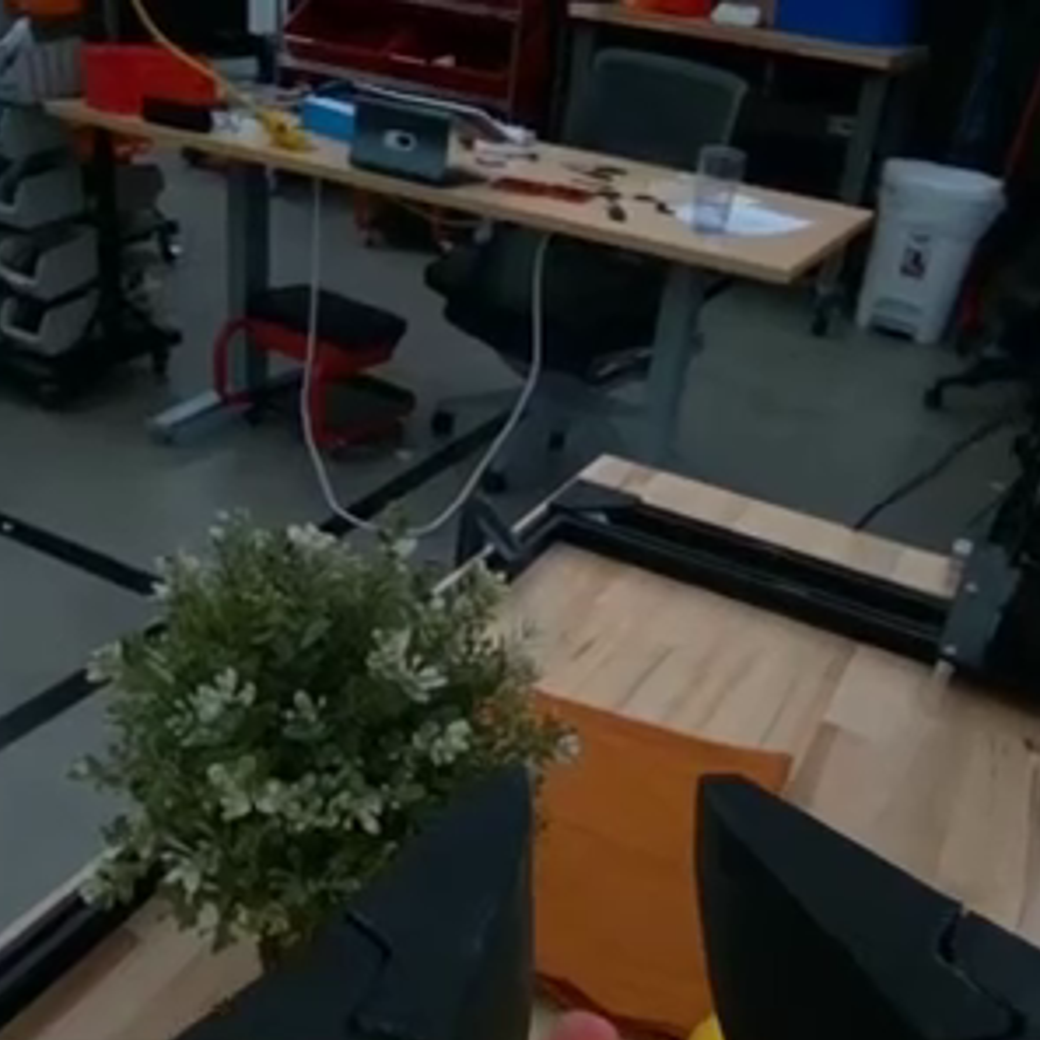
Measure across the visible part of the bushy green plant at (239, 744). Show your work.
Physical size ≈ 18.1 cm
Opposite edges: (101, 843), (484, 571)
Apparent size = √((484 - 101)² + (843 - 571)²) = 470 px
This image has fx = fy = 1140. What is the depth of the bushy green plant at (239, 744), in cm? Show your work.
Depth = focal length · physical size / apparent size = 1140 · 18.1 / 470 = 43.9 cm
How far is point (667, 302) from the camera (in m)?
2.57
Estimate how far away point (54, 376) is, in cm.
318.8
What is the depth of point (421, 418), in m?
3.36
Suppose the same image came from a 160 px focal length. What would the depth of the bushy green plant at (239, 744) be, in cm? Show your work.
Depth = focal length · physical size / apparent size = 160 · 18.1 / 470 = 6.2 cm
